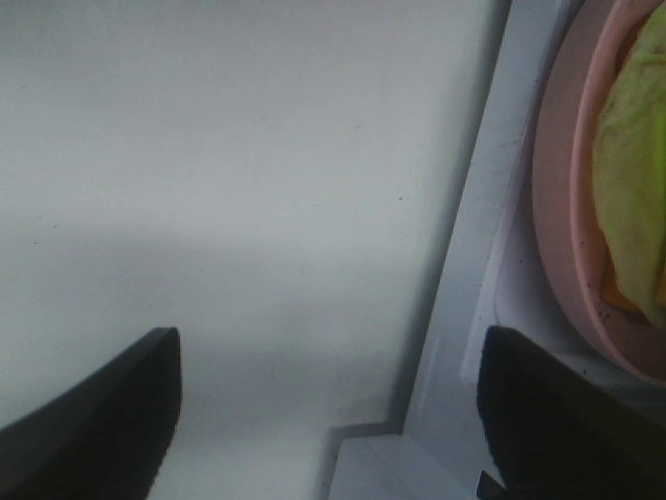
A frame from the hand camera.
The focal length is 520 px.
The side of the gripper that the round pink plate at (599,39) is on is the right.
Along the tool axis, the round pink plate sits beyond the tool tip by 3.9 inches.
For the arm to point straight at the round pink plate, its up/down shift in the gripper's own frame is 2.7 inches up.
